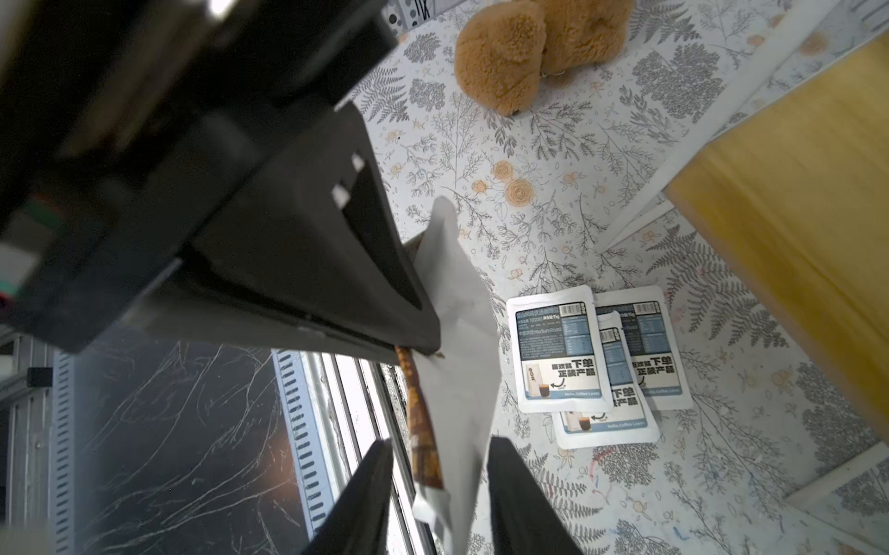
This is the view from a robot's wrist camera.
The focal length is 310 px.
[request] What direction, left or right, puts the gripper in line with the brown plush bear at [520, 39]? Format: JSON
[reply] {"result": "right"}
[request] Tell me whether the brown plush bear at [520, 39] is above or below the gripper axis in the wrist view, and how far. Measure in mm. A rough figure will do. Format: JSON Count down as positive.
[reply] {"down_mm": -159}
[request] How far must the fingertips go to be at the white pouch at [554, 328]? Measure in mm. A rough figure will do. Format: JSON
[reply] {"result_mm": 287}
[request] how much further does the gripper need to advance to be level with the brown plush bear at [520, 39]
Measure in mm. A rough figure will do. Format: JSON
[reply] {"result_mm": 379}
